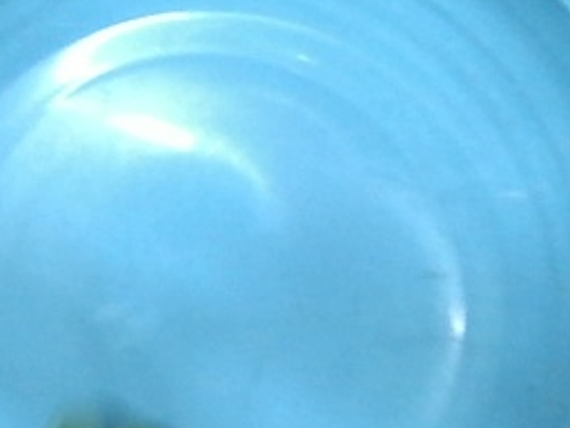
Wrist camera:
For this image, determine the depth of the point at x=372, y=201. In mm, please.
193 mm
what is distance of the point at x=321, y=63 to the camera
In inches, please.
7.4 in
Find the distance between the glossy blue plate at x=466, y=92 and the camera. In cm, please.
18.4 cm
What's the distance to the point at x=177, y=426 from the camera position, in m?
0.198 m
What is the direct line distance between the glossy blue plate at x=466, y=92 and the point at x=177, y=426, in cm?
9.8 cm
